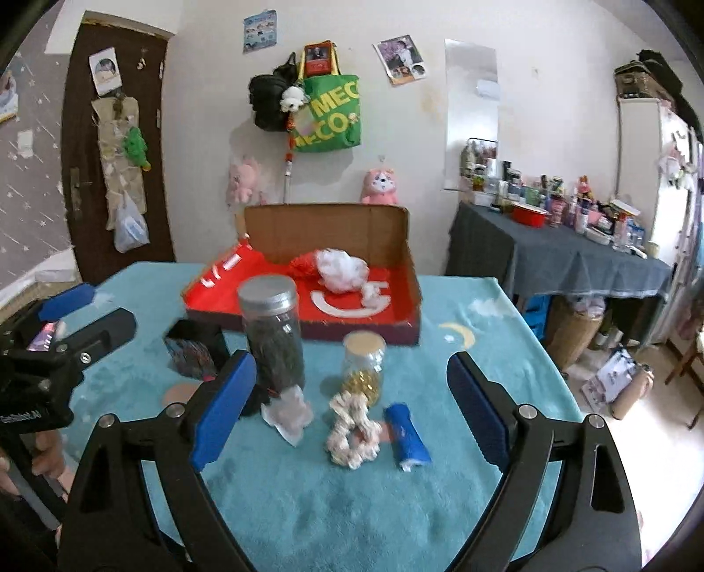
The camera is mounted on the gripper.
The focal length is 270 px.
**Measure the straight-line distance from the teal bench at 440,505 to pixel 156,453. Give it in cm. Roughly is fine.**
22cm.

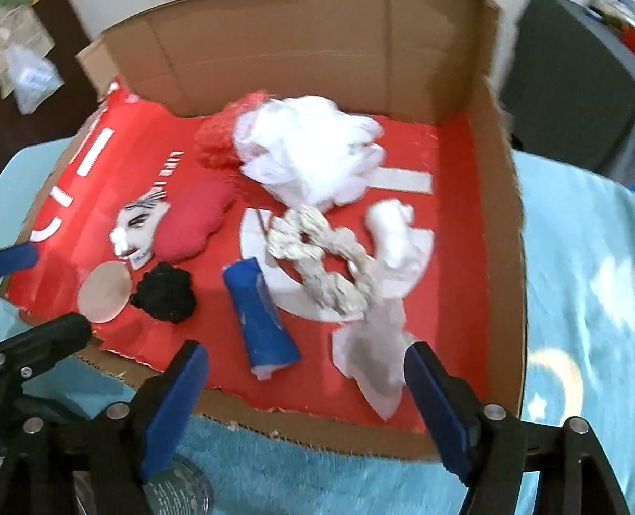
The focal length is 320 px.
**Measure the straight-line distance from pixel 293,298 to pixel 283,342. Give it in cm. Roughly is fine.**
3cm.

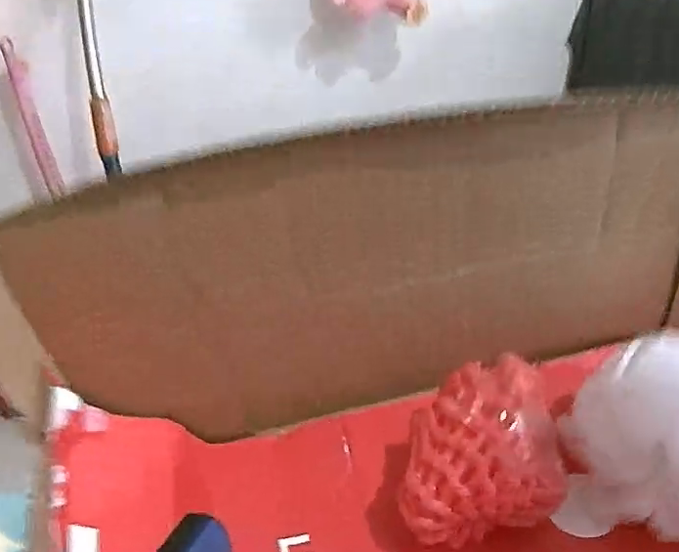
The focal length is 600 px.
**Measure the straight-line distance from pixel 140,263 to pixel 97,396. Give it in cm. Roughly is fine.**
7cm.

